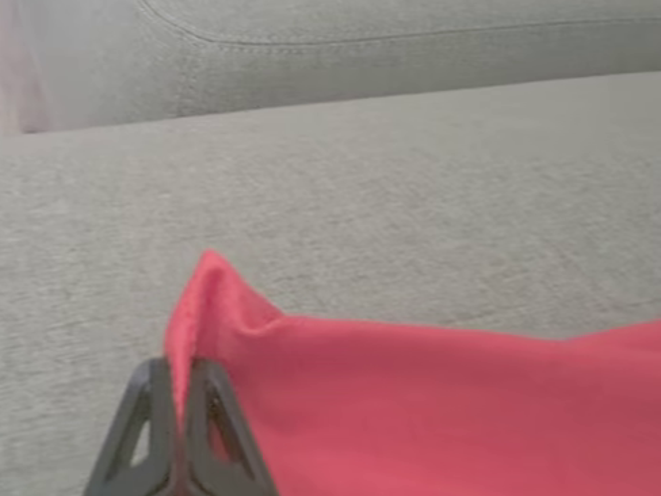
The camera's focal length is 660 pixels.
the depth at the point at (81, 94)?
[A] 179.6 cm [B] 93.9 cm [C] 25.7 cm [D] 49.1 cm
[D] 49.1 cm
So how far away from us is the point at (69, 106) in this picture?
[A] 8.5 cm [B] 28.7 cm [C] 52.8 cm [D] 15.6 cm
[C] 52.8 cm
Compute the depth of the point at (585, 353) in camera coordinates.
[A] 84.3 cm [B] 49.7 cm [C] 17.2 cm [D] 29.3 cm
[C] 17.2 cm
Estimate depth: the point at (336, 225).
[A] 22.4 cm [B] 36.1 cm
[A] 22.4 cm
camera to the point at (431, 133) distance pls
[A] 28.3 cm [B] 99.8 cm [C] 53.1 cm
[A] 28.3 cm
